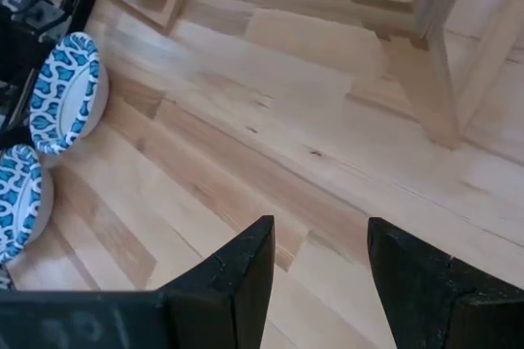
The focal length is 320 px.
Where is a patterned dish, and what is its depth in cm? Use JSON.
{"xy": [70, 92], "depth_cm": 51.9}
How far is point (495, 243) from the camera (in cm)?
20.2
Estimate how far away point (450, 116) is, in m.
0.165
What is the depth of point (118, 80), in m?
0.456
